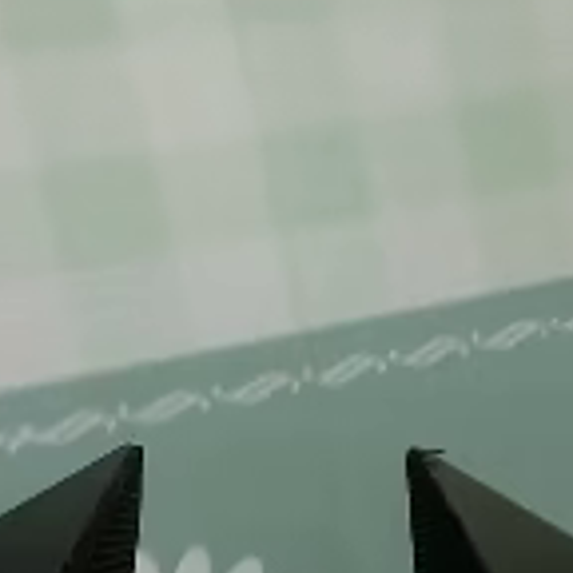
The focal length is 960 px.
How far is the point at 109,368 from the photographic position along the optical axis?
0.340 m

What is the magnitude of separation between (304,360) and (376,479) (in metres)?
0.056

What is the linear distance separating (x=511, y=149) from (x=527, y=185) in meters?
0.016

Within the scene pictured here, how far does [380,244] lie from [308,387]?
6.1 centimetres

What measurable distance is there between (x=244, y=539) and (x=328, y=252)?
0.112 metres

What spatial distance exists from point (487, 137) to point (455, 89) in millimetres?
22

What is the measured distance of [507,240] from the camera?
378 mm

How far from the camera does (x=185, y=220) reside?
0.346 metres

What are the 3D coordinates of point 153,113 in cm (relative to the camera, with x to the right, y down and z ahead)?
(-4.7, -6.1, 34.1)

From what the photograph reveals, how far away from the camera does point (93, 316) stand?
0.338 m

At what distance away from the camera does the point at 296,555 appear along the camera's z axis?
36.0cm

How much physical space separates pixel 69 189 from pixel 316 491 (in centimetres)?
14.4

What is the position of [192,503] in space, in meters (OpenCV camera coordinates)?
(-0.035, 0.080, 0.350)

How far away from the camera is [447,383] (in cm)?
37.4

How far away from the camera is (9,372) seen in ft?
1.088

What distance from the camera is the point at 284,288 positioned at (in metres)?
0.355

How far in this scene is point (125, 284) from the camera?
34.1 cm

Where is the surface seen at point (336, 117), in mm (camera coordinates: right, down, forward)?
(18, -63, 358)
